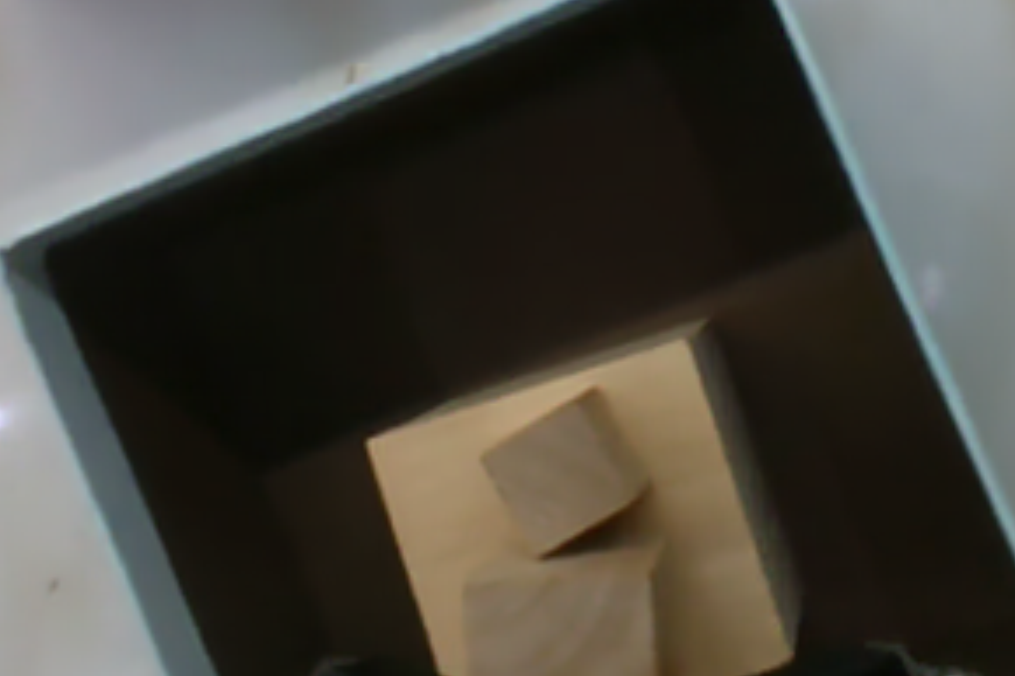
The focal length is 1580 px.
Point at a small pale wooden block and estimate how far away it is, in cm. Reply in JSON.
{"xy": [561, 614], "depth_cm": 24.7}
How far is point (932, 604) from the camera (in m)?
0.32
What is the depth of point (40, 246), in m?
0.28
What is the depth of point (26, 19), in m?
0.35
